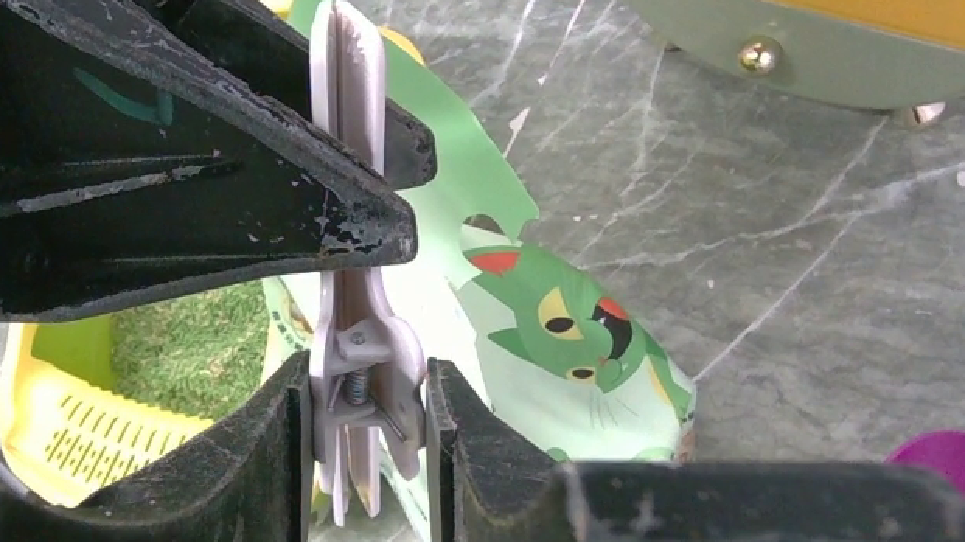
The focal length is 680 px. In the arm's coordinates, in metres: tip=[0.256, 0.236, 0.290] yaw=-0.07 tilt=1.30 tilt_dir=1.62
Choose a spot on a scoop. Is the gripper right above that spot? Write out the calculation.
Scoop: pixel (950, 452)
Where the gripper would land: (376, 374)
Offset right in the picture ~ 0.165 m
Offset up in the picture ~ 0.008 m (measured in the arm's xy plane; from this camera angle, the point appears below the landing spot)
Picture right, in the arm's axes = (cos(yaw), sin(yaw)) = (cos(-0.07), sin(-0.07)) = (0.998, -0.070)
Picture up, in the arm's axes = (-sin(yaw), cos(yaw)) = (0.070, 0.998)
Move = offset right * picture right + offset up * picture up = 0.165 * (0.998, -0.070) + 0.008 * (0.070, 0.998) = (0.165, -0.004) m
Target = tip + move = (0.256, 0.236) + (0.165, -0.004) = (0.421, 0.232) m
Distance to move = sqrt(0.165**2 + (-0.004)**2) = 0.165 m
Lined up (within 0.02 m)? 0.165 >= 0.02, so no
